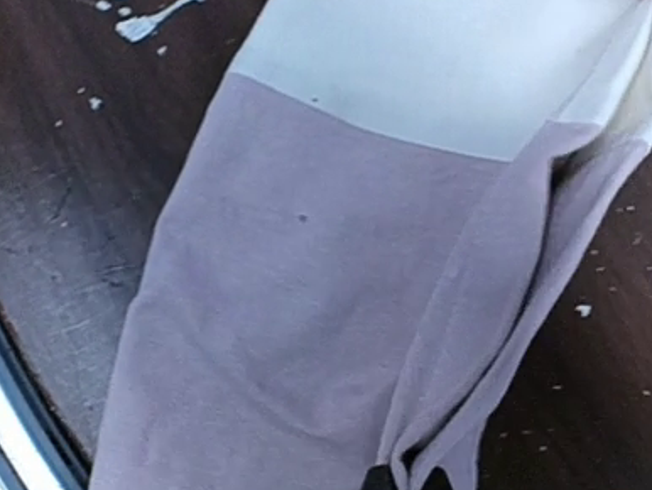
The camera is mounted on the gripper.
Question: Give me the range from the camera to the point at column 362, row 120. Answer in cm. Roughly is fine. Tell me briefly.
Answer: The camera sees the point at column 362, row 120 at a depth of 18 centimetres.

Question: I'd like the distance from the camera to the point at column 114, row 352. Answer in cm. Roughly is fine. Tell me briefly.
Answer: The camera sees the point at column 114, row 352 at a depth of 16 centimetres.

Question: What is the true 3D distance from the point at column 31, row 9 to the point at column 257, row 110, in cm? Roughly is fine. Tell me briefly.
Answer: The point at column 31, row 9 and the point at column 257, row 110 are 10 centimetres apart.

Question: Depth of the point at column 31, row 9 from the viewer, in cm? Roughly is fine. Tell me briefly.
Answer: The range from the camera to the point at column 31, row 9 is 18 centimetres.

